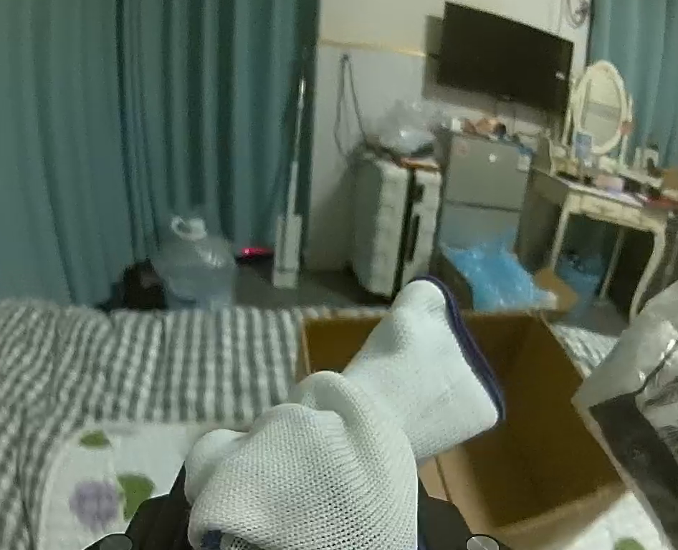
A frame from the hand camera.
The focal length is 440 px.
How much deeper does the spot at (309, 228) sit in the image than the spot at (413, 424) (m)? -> 2.124 metres.
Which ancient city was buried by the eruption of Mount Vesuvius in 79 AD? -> Pompeii
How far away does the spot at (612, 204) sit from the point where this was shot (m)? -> 1.851 metres.
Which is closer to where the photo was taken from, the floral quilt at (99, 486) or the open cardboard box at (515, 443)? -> The floral quilt.
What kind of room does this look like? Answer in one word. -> Bedroom
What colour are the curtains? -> Teal, or blue-green
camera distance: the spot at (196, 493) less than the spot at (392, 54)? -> Yep.
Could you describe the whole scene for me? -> A white knitted item with a dark blue edge is held up in front of the camera, above a bed with a checked cover and an open cardboard box. Behind it are a suitcase, a small fridge, a wall-mounted TV and a dressing table with an oval mirror. Long curtains hang on the left, with a large clear plastic bottle standing near them.
